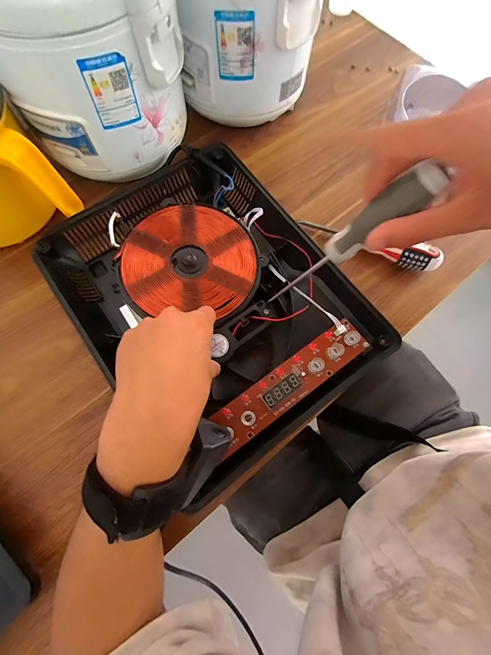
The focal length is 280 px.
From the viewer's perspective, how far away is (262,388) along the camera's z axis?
0.932ft

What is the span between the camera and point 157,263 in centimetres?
31.8

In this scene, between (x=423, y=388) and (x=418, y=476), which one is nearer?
(x=418, y=476)

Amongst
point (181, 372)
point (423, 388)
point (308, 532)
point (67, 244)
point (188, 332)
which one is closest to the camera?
point (181, 372)

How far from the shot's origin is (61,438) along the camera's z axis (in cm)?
31.4

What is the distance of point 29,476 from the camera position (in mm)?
300

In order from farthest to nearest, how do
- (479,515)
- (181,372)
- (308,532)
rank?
(308,532)
(479,515)
(181,372)

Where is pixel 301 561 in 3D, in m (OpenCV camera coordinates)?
(0.077, 0.321, 0.390)

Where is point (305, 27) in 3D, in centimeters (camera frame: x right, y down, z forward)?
(7.3, -36.1, 34.1)

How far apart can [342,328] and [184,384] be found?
0.190 m

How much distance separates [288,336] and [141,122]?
0.306 m

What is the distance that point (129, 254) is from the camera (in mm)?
319

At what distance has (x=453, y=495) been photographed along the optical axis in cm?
27.7

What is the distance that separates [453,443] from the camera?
0.433m

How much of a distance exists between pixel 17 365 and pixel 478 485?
49.9 centimetres

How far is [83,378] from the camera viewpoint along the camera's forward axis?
0.338 meters

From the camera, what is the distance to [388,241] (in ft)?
0.609

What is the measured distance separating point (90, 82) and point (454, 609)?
0.535 metres

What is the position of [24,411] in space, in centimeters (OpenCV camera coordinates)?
(-24.7, 9.3, 31.7)

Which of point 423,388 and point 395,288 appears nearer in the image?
point 395,288

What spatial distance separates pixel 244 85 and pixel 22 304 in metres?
0.408

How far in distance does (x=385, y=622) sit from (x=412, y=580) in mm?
42

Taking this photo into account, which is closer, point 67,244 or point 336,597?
point 336,597
